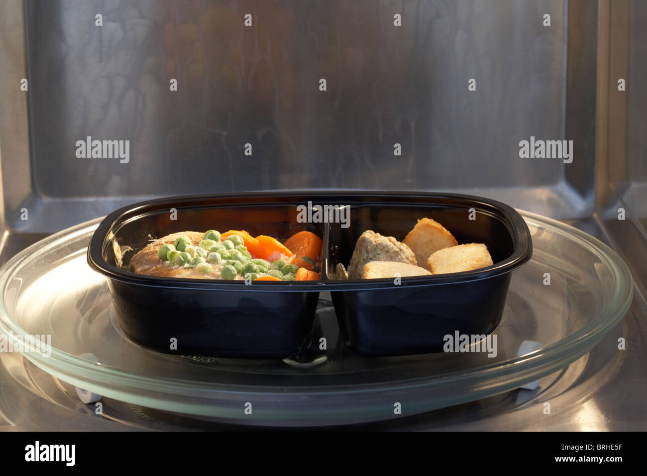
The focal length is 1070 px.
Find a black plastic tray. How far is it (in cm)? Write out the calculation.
Position in the image: (295, 301)
Edges: (91, 266), (531, 253)
Apparent size = sqrt((531 - 91)^2 + (266 - 253)^2) = 440 px
True size: about 20.8 cm
Distance = focal length * true size / apparent size = 1070 * 20.8 / 440 = 50.6 cm
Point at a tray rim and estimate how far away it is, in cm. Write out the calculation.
Position in the image: (320, 284)
Edges: (87, 252), (530, 239)
Apparent size = sqrt((530 - 87)^2 + (252 - 239)^2) = 443 px
True size: about 21.1 cm
Distance = focal length * true size / apparent size = 1070 * 21.1 / 443 = 51.0 cm
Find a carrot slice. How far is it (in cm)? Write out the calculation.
Position in the image: (271, 249)
Edges: (256, 240), (290, 256)
Apparent size = sqrt((290 - 256)^2 + (256 - 240)^2) = 38 px
True size: about 2.1 cm
Distance = focal length * true size / apparent size = 1070 * 2.1 / 38 = 59.1 cm
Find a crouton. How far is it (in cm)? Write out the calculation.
Position in the image: (391, 269)
Edges: (364, 269), (431, 273)
Apparent size = sqrt((431 - 364)^2 + (273 - 269)^2) = 67 px
True size: about 3.4 cm
Distance = focal length * true size / apparent size = 1070 * 3.4 / 67 = 54.3 cm
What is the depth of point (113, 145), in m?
0.738
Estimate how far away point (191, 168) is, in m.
0.746
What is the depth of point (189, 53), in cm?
72.0
